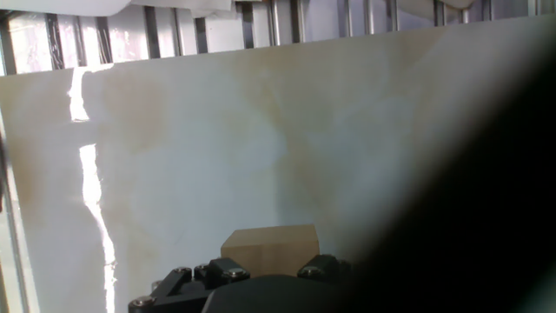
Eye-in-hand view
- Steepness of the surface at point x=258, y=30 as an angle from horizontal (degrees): 2
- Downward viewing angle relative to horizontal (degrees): 83
